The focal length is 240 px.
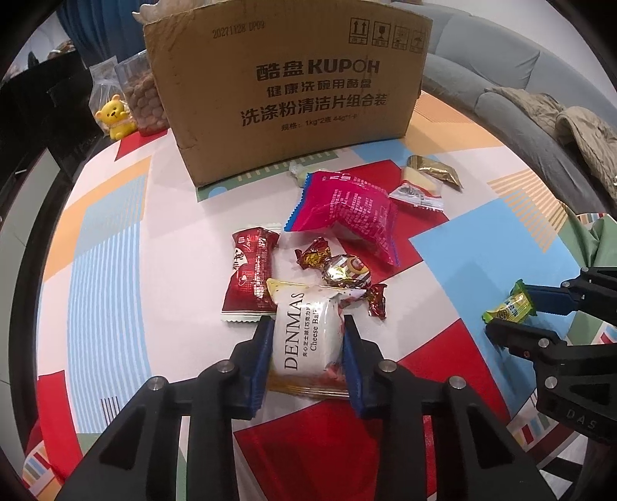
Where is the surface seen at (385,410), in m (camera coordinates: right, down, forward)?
(0.026, 0.047, 0.062)

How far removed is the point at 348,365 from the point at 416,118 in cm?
33.7

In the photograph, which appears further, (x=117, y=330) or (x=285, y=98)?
(x=285, y=98)

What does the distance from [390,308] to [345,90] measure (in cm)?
17.2

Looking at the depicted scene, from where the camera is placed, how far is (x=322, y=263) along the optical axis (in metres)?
0.137

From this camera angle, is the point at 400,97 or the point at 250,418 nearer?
the point at 250,418

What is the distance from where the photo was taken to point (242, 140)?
0.544ft

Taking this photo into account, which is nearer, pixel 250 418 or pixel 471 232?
pixel 250 418

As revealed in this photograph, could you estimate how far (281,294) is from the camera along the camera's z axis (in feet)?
0.358

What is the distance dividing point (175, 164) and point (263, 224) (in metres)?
0.146

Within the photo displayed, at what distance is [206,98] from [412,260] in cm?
17.9

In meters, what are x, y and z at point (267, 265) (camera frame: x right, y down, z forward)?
(-0.022, 0.002, 0.134)

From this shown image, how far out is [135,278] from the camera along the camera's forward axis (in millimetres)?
146

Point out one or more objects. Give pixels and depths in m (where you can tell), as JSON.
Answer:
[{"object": "dark red packet", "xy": [251, 270], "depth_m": 0.126}, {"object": "pink bag", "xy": [347, 210], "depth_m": 0.131}, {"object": "large cardboard box", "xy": [287, 89], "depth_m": 0.140}, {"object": "foil-wrapped candy", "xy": [345, 272], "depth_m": 0.127}, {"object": "yellow bear toy", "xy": [114, 118]}]

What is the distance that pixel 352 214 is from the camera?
5.20 inches

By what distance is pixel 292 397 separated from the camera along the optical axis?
109mm

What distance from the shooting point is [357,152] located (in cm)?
21.2

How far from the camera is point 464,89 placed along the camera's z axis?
0.575 metres
